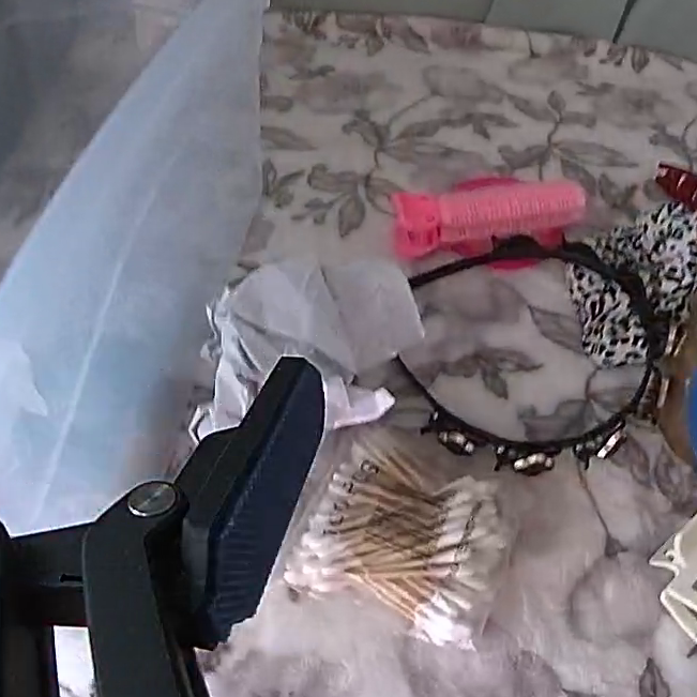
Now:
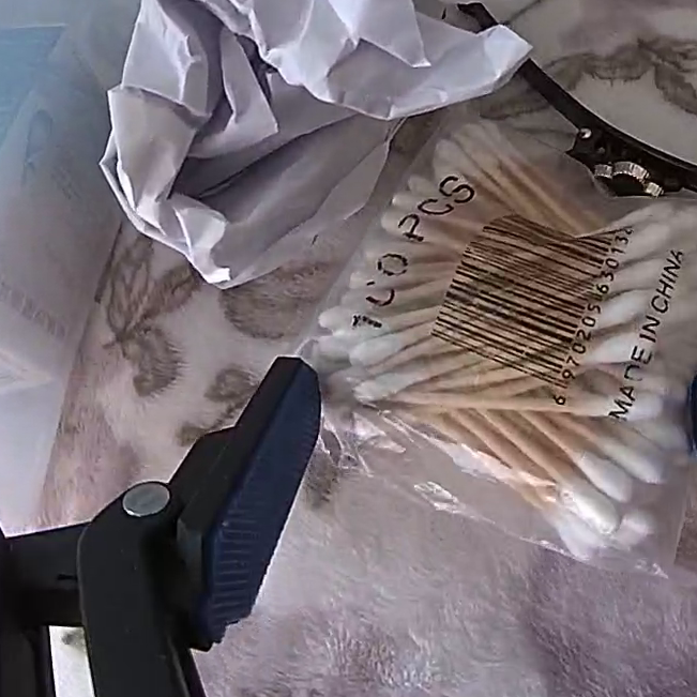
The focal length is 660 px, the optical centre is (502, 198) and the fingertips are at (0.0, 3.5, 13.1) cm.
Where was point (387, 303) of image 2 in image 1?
[337, 527]
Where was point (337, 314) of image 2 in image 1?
[313, 534]
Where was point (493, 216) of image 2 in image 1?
[388, 484]
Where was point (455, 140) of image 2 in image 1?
[363, 444]
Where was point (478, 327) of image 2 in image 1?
[381, 538]
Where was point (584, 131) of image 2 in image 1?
[434, 413]
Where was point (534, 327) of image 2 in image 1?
[409, 537]
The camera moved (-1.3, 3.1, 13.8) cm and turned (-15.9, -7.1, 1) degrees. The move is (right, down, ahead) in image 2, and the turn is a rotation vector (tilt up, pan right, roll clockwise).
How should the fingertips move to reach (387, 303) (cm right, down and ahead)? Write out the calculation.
Match in image 1: (337, 527)
Lens distortion: too large to triangulate
Depth by eye ≈ 11.6 cm
Right of the camera = (x − centre x) × depth / focal length = (387 − 502) × 11.6 / 660 = -2.0 cm
Down from the camera = (y − centre y) × depth / focal length = (303 − 198) × 11.6 / 660 = 1.8 cm
Offset = (right, down, depth) − fingertips = (-2.0, 1.8, 11.6) − (0.0, 3.5, 13.1) = (-2.0, -1.7, -1.5) cm
Between the fingers? no
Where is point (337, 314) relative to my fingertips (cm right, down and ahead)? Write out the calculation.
Match in image 1: (313, 534)
Lens distortion: too large to triangulate
Depth by eye ≈ 11.7 cm
Right of the camera = (x − centre x) × depth / focal length = (337 − 502) × 11.7 / 660 = -2.9 cm
Down from the camera = (y − centre y) × depth / focal length = (314 − 198) × 11.7 / 660 = 2.1 cm
Offset = (right, down, depth) − fingertips = (-2.9, 2.1, 11.7) − (0.0, 3.5, 13.1) = (-2.9, -1.4, -1.4) cm
Between the fingers? maybe
